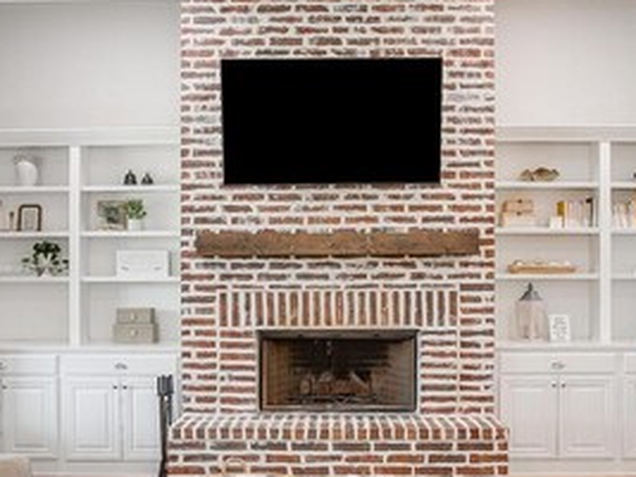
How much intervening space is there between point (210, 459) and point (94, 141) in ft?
7.57

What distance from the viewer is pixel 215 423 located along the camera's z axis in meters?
4.53

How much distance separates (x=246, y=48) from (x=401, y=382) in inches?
91.6

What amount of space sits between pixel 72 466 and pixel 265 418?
1382mm

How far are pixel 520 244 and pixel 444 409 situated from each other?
1.40 m

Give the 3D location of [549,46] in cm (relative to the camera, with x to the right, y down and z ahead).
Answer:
(166, -136, 546)

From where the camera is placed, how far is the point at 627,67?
5.42 meters

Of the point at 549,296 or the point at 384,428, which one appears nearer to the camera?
the point at 384,428

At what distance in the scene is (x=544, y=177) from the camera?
5.23m

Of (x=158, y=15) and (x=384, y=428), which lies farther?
(x=158, y=15)

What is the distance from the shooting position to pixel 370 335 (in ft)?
15.9

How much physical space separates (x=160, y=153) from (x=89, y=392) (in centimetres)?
172

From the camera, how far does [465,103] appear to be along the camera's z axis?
4.76 m

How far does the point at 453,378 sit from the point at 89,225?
9.10 feet

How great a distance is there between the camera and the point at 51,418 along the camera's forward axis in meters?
4.98

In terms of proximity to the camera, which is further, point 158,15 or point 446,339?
point 158,15

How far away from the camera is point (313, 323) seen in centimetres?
477

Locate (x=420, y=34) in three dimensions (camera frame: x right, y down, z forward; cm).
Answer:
(64, -125, 477)

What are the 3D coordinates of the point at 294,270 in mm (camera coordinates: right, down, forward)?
(-144, 212, 4805)

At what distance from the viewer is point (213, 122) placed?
15.9 feet

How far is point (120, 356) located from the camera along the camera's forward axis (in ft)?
16.4
